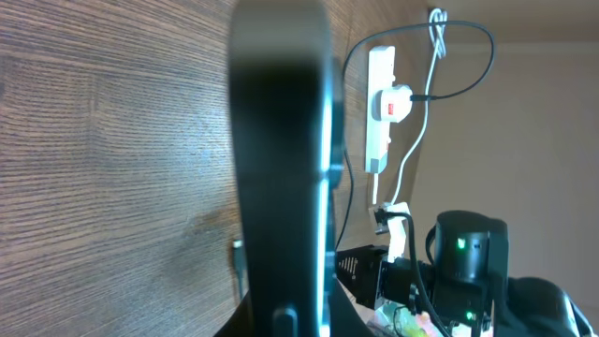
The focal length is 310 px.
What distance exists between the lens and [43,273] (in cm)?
15.1

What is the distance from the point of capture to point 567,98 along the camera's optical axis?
72.7 centimetres

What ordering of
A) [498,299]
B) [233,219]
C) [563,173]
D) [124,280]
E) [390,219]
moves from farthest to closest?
[563,173] → [390,219] → [498,299] → [233,219] → [124,280]

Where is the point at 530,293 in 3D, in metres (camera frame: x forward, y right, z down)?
(0.309, 0.237, 0.128)

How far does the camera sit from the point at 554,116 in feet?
2.431

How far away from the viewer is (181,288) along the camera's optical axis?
0.751 feet

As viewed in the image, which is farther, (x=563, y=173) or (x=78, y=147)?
(x=563, y=173)

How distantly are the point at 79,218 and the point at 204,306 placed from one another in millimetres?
135

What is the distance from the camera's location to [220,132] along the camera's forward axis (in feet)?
0.763

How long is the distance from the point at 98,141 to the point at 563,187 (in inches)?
37.85

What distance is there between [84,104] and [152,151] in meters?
0.045

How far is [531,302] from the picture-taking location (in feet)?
0.984

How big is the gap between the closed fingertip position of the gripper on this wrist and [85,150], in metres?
0.134

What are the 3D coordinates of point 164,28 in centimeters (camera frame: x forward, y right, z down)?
(18.0, -8.1, -8.4)

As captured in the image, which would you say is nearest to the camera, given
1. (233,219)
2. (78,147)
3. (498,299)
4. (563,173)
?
(78,147)

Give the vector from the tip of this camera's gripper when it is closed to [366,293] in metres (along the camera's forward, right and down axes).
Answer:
(0.272, 0.082, 0.117)

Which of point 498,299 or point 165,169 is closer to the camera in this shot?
point 165,169

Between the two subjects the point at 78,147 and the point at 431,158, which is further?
the point at 431,158

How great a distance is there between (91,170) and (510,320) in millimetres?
380

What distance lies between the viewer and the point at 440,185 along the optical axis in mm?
865

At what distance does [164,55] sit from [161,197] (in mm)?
89

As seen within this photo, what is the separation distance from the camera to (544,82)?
746mm

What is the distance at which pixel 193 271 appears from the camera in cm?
23.7

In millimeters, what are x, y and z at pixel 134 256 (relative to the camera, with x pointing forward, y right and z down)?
(191, -105, 55)

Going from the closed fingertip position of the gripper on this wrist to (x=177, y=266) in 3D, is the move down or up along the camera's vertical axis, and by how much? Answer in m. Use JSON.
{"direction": "down", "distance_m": 0.037}

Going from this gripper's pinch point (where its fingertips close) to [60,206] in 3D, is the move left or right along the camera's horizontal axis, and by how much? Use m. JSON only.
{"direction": "left", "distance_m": 0.120}

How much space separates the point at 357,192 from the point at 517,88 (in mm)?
579
